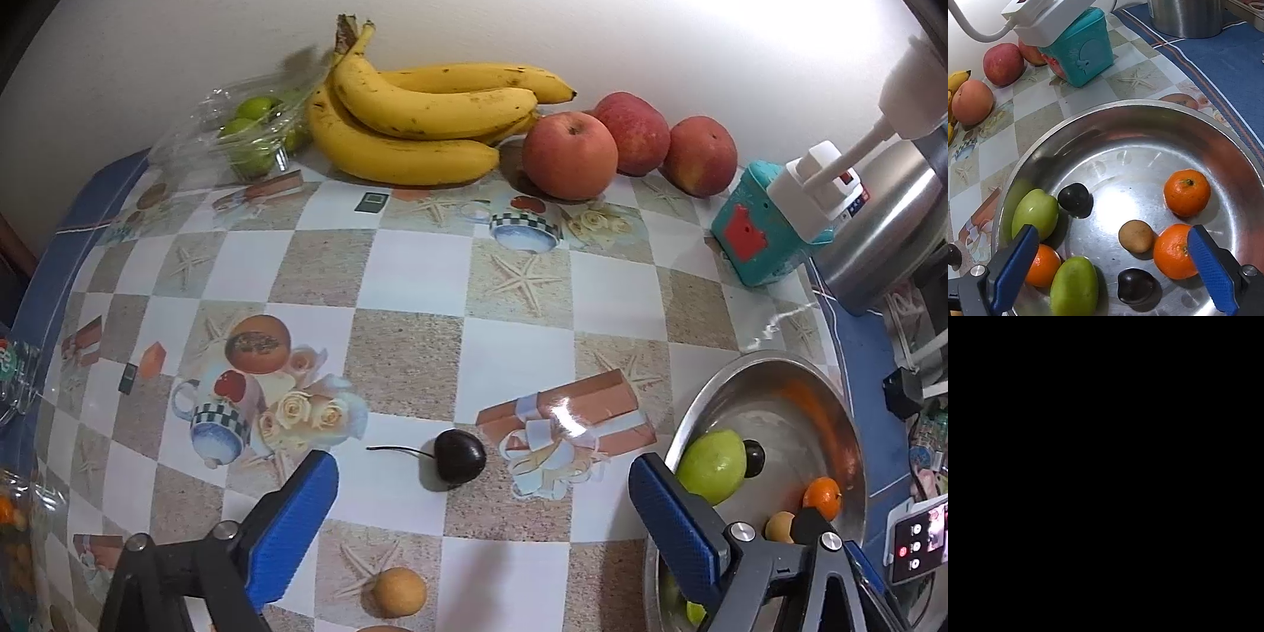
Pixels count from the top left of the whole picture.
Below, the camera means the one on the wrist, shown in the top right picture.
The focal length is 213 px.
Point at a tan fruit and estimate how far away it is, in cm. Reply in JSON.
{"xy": [1135, 236], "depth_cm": 14.8}
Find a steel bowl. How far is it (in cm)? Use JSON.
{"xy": [1244, 154], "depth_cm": 14.1}
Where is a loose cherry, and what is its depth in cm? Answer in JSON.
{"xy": [952, 253], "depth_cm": 18.4}
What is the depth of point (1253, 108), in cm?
19.1
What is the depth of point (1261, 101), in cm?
19.2
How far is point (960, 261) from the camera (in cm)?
19.3
